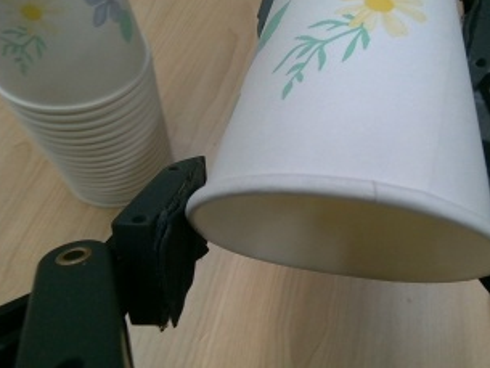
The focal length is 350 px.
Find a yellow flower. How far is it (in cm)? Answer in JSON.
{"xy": [386, 2], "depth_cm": 7.4}
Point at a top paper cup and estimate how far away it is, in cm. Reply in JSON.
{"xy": [55, 34], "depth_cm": 13.2}
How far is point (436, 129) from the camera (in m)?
0.063
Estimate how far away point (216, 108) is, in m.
0.291
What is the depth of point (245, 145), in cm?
6.6
